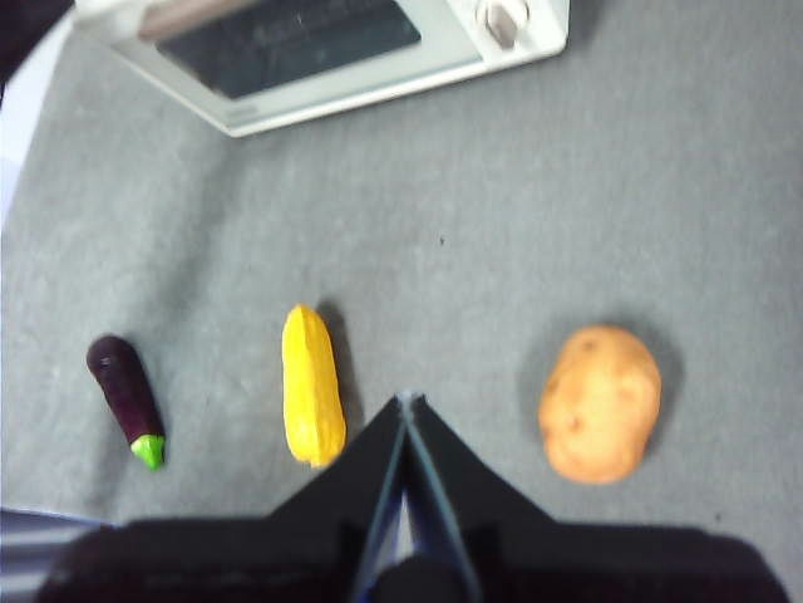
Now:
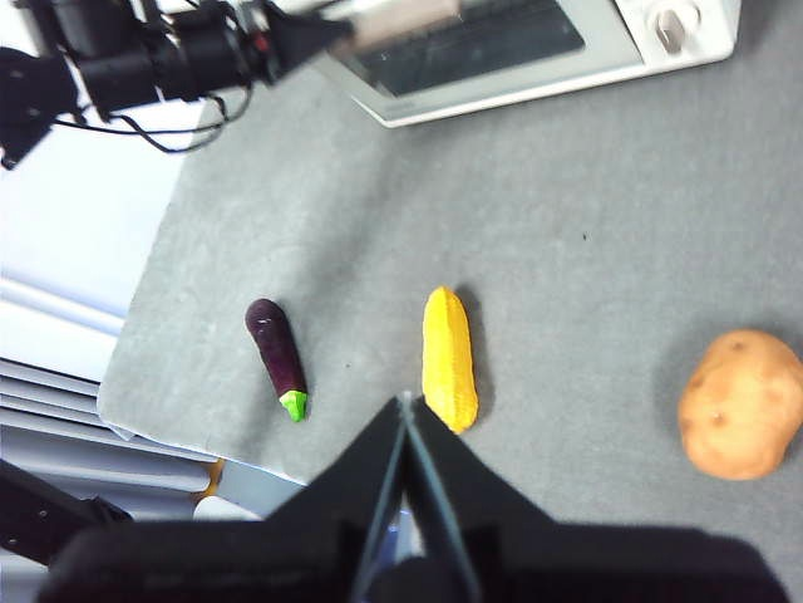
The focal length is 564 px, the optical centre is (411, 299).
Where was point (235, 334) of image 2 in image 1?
[82, 377]
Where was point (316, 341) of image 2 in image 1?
[172, 376]
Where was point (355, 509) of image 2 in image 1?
on the gripper
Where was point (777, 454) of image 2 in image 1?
[636, 453]
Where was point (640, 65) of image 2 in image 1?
[480, 62]
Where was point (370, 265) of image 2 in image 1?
[227, 287]
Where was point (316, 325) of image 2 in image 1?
[171, 359]
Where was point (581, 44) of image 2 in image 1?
[417, 41]
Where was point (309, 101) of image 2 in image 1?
[151, 111]
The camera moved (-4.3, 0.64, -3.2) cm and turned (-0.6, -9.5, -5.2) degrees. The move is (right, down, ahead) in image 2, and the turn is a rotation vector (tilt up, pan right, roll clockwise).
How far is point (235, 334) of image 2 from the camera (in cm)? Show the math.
In image 1: (82, 377)
Lens distortion: small
Without the rotation = (82, 377) rotated by (0.6, 9.5, 5.2) degrees = (193, 341)
Parallax in x = 193 - 235 = -42 px
Pixels from centre = 193 - 411 = -218 px
Depth = (focal length * move right - pixels from centre * move ahead) / parallax = (564 * (-4.3) - (-218) * (-3.2)) / (-42) = (-2425.2 - 697.6) / (-42) = -3122.8 / (-42) = 74.4 cm
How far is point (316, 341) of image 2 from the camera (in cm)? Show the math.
In image 1: (172, 376)
Lens distortion: small
Without the rotation = (172, 376) rotated by (0.6, 9.5, 5.2) degrees = (271, 349)
Parallax in x = 271 - 316 = -45 px
Pixels from centre = 271 - 411 = -140 px
Depth = (focal length * move right - pixels from centre * move ahead) / parallax = (564 * (-4.3) - (-140) * (-3.2)) / (-45) = (-2425.2 - 448) / (-45) = -2873.2 / (-45) = 63.8 cm
